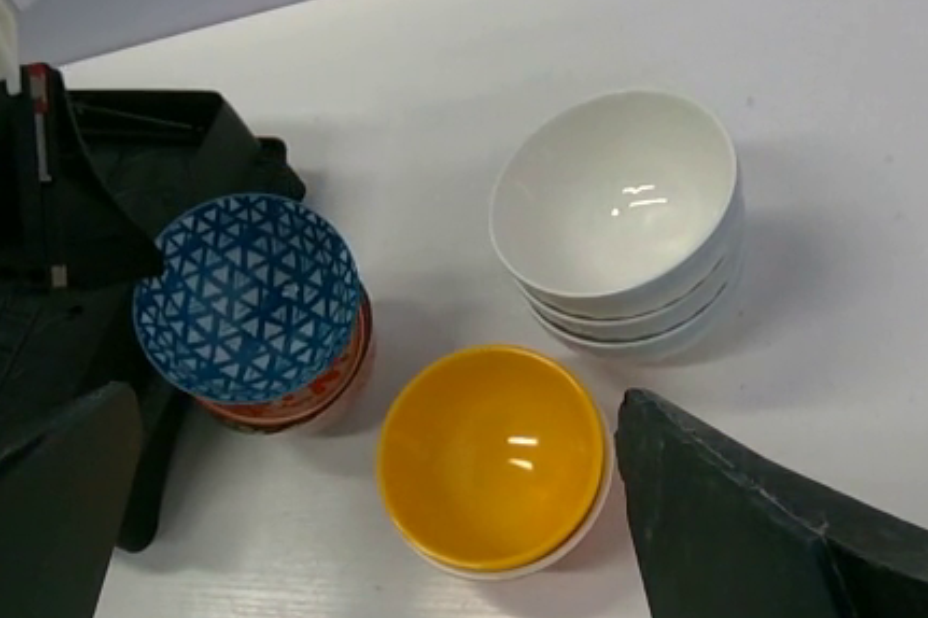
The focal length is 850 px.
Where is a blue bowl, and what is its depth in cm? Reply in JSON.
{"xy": [248, 315], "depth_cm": 43.7}
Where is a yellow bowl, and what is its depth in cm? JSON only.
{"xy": [494, 440], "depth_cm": 44.3}
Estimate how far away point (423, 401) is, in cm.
43.4
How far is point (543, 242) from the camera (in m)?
0.416
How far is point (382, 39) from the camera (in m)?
0.680
